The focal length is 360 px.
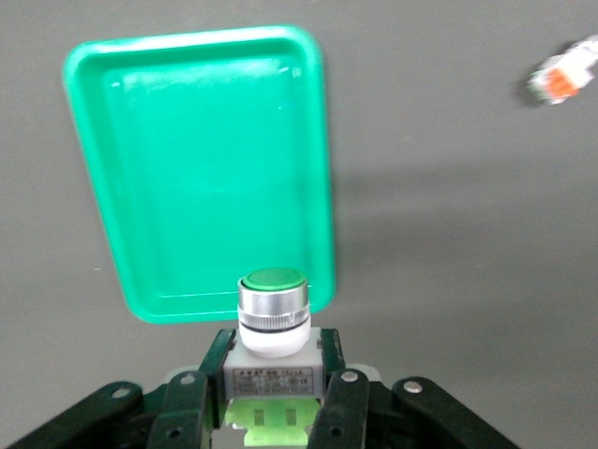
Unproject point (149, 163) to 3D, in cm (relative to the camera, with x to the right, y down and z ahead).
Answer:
(-18.0, -7.7, 42.5)

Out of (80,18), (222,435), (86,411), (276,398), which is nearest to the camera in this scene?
(86,411)

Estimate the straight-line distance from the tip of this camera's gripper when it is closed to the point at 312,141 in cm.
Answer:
27.6

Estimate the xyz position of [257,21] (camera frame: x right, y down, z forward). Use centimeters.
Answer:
(-4.6, -21.6, 37.6)

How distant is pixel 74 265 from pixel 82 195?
9.9 centimetres

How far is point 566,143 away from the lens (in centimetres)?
42.0

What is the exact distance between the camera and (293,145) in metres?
0.42

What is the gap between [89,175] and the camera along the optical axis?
431 millimetres

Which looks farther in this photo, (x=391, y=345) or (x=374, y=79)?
(x=391, y=345)

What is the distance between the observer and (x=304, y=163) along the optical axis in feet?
1.39

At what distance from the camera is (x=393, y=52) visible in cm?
38.6

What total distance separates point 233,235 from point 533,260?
0.39 m

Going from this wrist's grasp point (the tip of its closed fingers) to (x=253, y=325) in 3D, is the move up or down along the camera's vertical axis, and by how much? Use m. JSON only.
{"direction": "up", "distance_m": 0.025}

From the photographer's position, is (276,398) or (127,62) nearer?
(276,398)

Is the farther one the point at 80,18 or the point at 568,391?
the point at 568,391

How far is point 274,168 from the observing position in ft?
1.40

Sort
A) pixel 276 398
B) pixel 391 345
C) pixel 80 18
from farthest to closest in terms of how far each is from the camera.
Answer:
pixel 391 345
pixel 80 18
pixel 276 398

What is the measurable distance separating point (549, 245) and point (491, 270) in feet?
0.26

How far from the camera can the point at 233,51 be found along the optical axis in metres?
0.38

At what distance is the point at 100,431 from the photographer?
0.10 m

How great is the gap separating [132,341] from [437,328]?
435mm

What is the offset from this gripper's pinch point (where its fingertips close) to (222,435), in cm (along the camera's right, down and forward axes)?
(-11.8, 27.3, 41.8)

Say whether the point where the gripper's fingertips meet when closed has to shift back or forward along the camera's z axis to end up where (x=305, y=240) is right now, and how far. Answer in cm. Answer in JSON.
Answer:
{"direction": "forward", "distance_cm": 29.6}

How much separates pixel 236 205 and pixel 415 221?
8.75 inches

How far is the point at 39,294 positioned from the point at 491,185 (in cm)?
60.6

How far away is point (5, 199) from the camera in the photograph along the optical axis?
1.447 feet

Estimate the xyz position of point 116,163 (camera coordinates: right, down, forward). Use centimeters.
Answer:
(-21.6, -7.6, 41.9)
